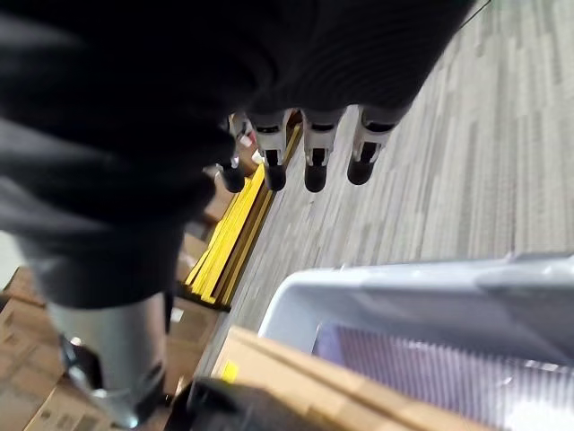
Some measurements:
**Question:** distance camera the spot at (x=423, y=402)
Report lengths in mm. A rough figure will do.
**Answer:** 139 millimeters

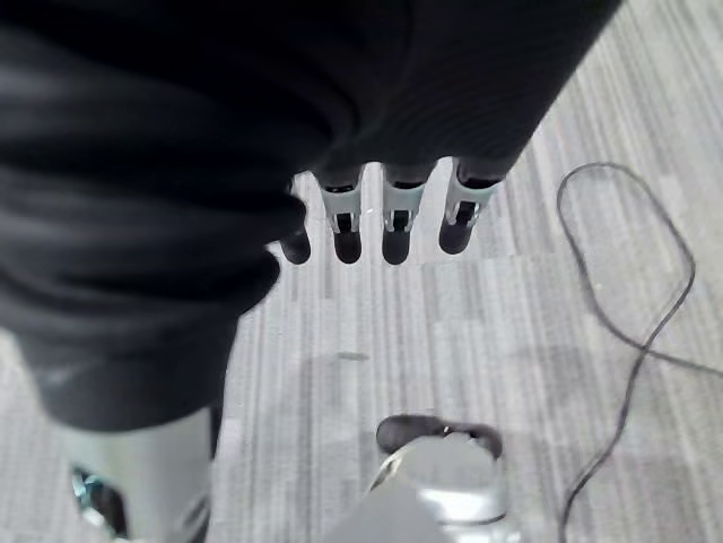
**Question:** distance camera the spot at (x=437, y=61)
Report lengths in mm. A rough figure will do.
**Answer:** 63 millimeters

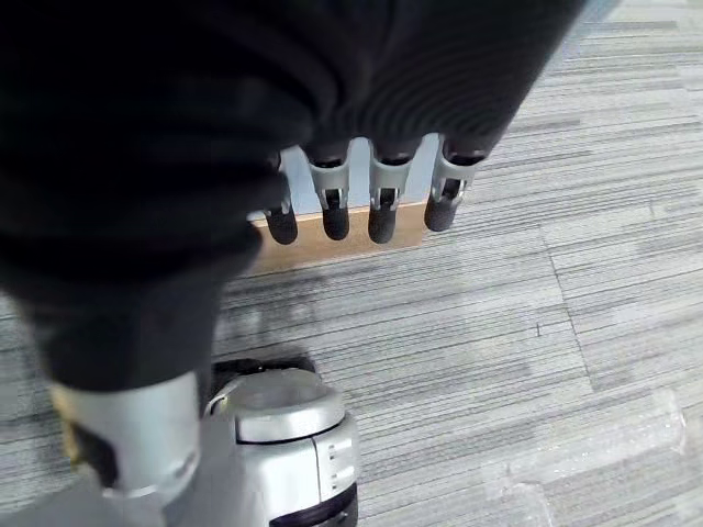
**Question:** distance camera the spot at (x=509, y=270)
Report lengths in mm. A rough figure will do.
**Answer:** 607 millimeters

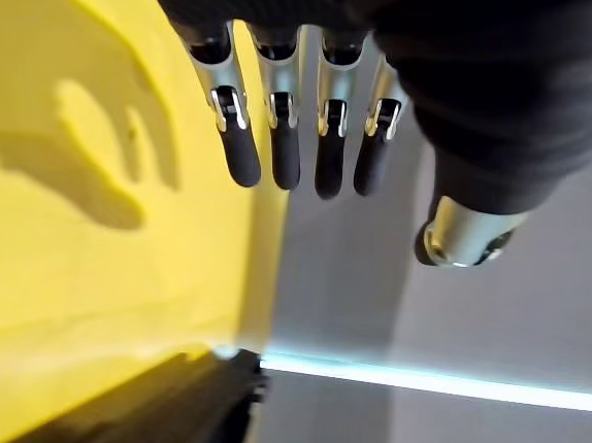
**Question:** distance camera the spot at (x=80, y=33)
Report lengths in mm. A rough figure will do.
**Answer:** 116 millimeters

